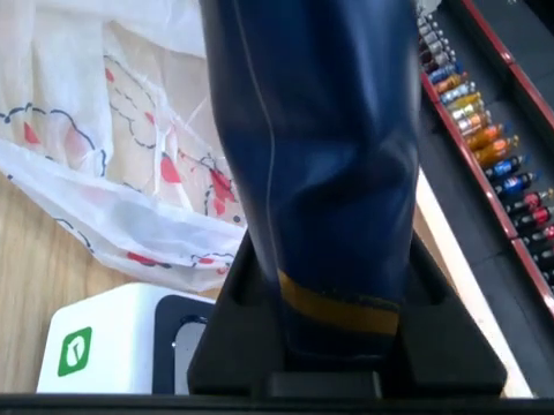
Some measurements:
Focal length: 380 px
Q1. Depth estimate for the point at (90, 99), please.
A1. Around 28.1 cm.

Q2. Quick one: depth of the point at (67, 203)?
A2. Around 21.1 cm.

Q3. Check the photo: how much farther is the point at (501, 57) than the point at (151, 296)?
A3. Around 148.7 cm.

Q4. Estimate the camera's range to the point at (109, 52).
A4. Around 32.8 cm.

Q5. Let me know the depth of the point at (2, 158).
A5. Around 19.3 cm.

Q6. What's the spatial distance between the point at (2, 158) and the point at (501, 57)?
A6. Around 198.9 cm.

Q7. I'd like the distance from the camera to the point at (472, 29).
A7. Around 182.6 cm.

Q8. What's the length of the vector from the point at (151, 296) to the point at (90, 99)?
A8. Around 17.8 cm.

